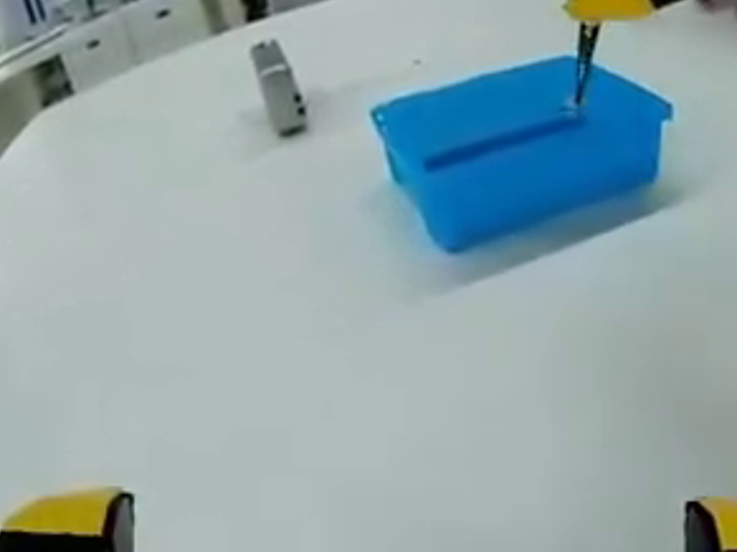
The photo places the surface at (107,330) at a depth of 332 millimetres.
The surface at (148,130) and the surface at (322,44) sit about 278 millimetres from each other.
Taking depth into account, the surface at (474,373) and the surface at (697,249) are 148 millimetres apart.
